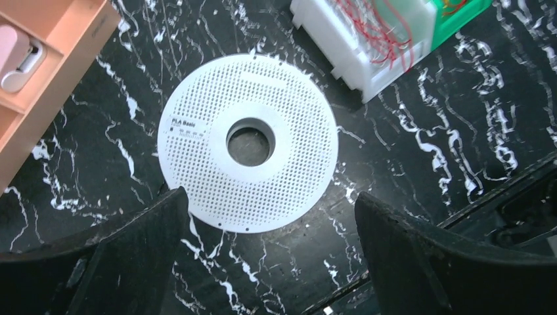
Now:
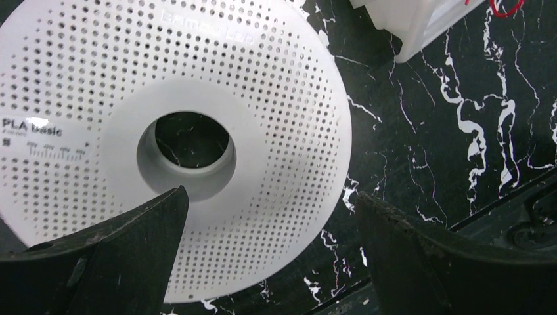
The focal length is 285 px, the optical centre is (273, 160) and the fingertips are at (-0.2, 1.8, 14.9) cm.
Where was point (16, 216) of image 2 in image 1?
[166, 167]
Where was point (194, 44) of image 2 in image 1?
[256, 87]
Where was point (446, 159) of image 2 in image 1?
[418, 170]
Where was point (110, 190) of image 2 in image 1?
[211, 155]
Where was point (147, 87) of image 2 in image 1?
[234, 106]
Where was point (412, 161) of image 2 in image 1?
[392, 170]
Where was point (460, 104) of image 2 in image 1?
[417, 132]
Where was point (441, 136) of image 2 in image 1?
[409, 153]
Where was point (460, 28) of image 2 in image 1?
[404, 88]
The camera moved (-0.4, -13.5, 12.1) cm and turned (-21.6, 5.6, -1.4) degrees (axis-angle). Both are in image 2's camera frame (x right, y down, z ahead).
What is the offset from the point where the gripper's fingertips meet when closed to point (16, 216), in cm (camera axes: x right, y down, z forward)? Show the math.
Match in image 1: (166, 167)
Lens distortion: small
With the camera's turn undone = (166, 167) rotated by (21.6, -5.6, 1.4) degrees = (125, 49)
Disparity in y = 49 - 216 = -167 px
Pixels from centre = 49 - 160 = -111 px
Depth = (focal length × move down - pixels from centre × move ahead) / disparity = (285 × (-13.5) - (-111) × 12.1) / (-167) = (-3847.5 - (-1343.1)) / (-167) = -2504.4 / (-167) = 15.0 cm
Right of the camera ≈ -13.7 cm
Down from the camera ≈ 3.0 cm
Offset = (right, down, depth) - fingertips = (-13.7, 3.0, 15.0) - (-0.2, 1.8, 14.9) = (-13.5, 1.2, 0.1) cm
Would the fingertips close on that exact spot? no
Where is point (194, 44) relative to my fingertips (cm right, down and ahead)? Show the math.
Match in image 1: (256, 87)
Lens distortion: small
With the camera's turn undone = (256, 87) rotated by (21.6, -5.6, 1.4) degrees = (225, -50)
Disparity in y = -50 - 44 = -94 px
Pixels from centre = -50 - 160 = -210 px
Depth = (focal length × move down - pixels from centre × move ahead) / disparity = (285 × (-13.5) - (-210) × 12.1) / (-94) = (-3847.5 - (-2541)) / (-94) = -1306.5 / (-94) = 13.9 cm
Right of the camera = (x - centre x) × depth / focal length = (194 - 273) × 13.9 / 285 = -3.9 cm
Down from the camera = (y - centre y) × depth / focal length = (44 - 160) × 13.9 / 285 = -5.7 cm
Offset = (right, down, depth) - fingertips = (-3.9, -5.7, 13.9) - (-0.2, 1.8, 14.9) = (-3.7, -7.5, -1.0) cm
Would the fingertips close on that exact spot? no
